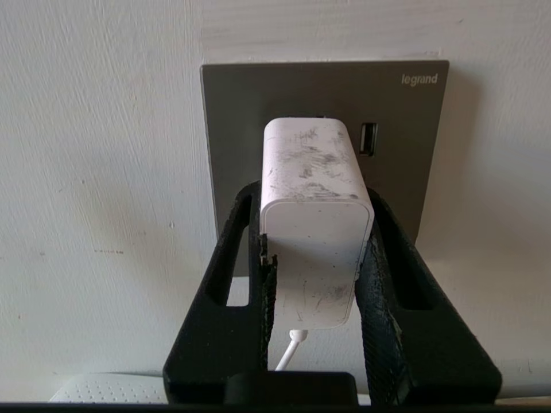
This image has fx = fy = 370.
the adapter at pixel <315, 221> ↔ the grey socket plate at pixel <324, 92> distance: 61mm
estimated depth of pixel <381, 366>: 81mm
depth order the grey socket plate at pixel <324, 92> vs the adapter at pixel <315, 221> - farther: The grey socket plate
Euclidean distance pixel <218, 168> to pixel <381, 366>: 96mm
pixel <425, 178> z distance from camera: 154mm
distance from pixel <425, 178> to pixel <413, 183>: 5mm
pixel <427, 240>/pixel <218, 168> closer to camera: Pixel <218, 168>
